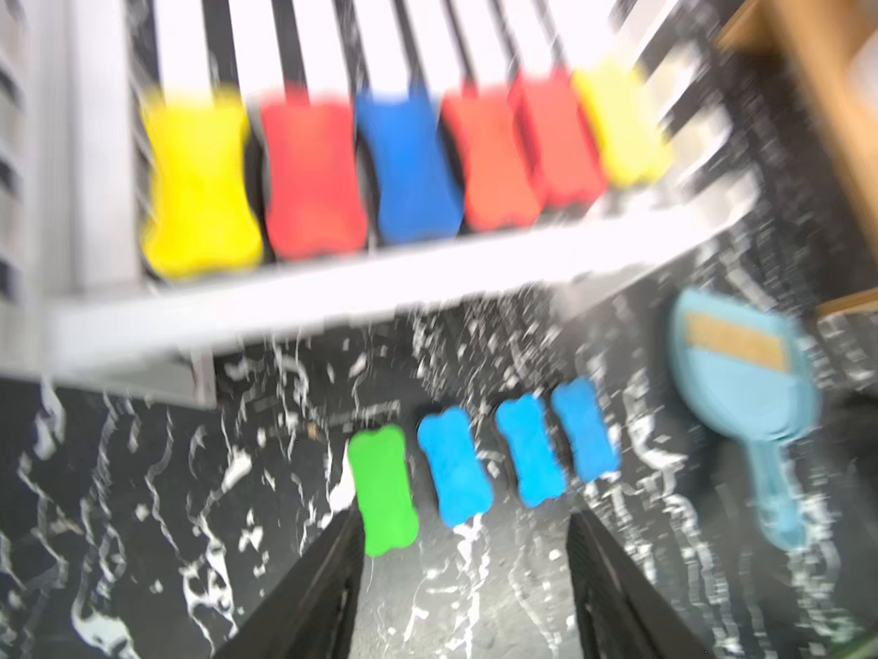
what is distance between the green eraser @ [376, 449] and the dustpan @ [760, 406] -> 34.0 cm
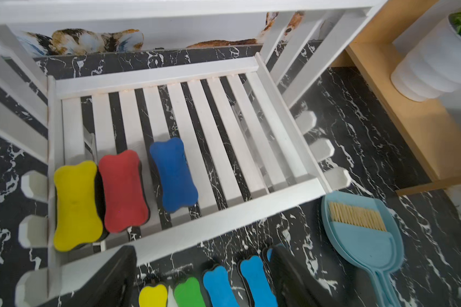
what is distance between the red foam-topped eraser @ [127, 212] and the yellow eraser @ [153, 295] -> 16.3 cm
